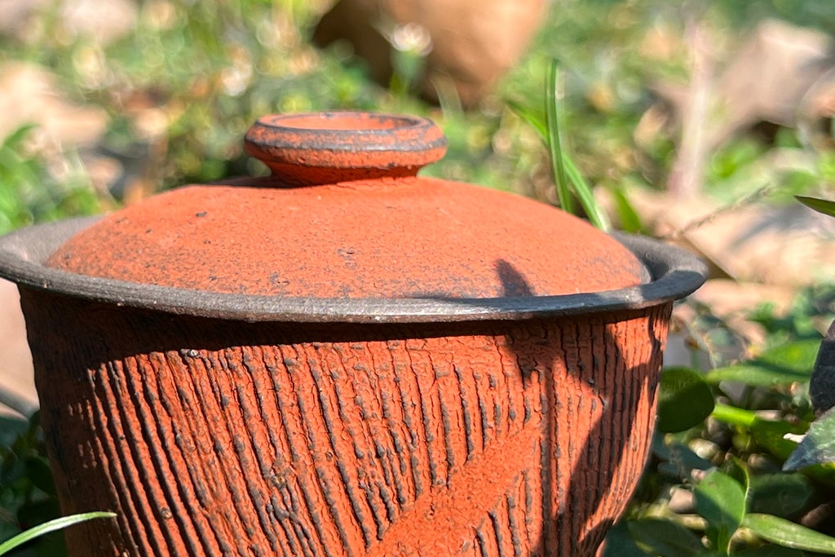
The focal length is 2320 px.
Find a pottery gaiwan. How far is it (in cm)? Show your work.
Position in the image: (344, 427)
Edge pixels: (55, 459), (651, 396)
Apparent size = sqrt((651 - 55)^2 + (459 - 396)^2) = 599 px
Physical size: about 8.5 cm
Distance from the camera = focal length * physical size / apparent size = 2320 * 8.5 / 599 = 32.9 cm
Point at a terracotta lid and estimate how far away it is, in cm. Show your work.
Position in the image: (349, 236)
Edge pixels: (14, 273), (631, 250)
Apparent size = sqrt((631 - 14)^2 + (273 - 250)^2) = 617 px
Physical size: about 8.9 cm
Distance from the camera = focal length * physical size / apparent size = 2320 * 8.9 / 617 = 33.5 cm
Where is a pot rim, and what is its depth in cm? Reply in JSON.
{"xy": [210, 303], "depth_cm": 30.9}
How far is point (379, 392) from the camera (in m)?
0.314
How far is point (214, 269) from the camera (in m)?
0.321
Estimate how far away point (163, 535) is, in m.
0.328
